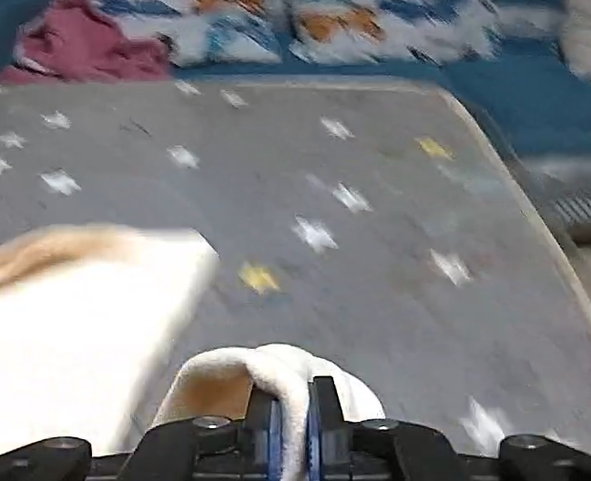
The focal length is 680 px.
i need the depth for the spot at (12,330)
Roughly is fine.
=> 0.3 m
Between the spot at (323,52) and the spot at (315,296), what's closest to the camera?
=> the spot at (315,296)
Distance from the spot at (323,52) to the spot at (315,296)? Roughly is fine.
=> 1.4 m
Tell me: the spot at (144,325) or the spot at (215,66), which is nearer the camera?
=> the spot at (144,325)
